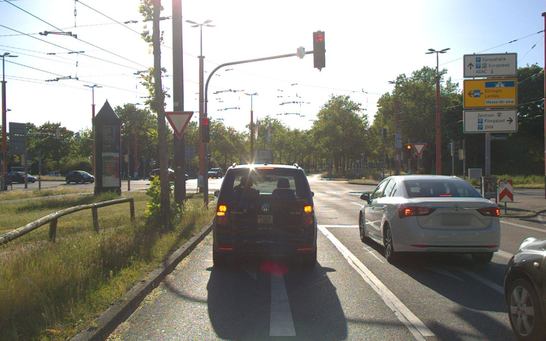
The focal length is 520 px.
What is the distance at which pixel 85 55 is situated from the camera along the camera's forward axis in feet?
72.6

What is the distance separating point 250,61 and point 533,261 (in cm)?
1398

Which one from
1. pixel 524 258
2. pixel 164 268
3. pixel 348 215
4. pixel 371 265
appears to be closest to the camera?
pixel 524 258

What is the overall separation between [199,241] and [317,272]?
3689 millimetres

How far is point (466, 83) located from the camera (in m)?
22.5

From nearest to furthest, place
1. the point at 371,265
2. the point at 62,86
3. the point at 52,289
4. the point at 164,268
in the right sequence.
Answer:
the point at 52,289, the point at 164,268, the point at 371,265, the point at 62,86

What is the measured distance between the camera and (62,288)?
569 centimetres

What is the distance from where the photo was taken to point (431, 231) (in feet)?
26.6

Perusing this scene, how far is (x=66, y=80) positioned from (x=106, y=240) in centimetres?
1548

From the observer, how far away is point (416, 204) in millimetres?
8320

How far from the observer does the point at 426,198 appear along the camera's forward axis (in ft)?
27.8

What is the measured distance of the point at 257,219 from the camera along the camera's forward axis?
26.4 feet

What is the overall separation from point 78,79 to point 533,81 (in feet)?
196

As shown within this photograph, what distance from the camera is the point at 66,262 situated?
688 centimetres

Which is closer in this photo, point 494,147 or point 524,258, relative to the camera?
point 524,258

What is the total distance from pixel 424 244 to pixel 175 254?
4.07m

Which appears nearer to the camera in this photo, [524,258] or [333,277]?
[524,258]

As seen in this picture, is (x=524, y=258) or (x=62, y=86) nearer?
(x=524, y=258)

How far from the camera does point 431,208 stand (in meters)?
8.13

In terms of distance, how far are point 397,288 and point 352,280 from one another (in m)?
0.71

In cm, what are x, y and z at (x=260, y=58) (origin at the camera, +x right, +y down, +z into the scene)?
(-43, -366, 1768)

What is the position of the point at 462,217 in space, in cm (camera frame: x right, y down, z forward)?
(299, 71, 819)

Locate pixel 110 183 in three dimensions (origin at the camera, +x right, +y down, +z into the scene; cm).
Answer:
(-940, 70, 2978)
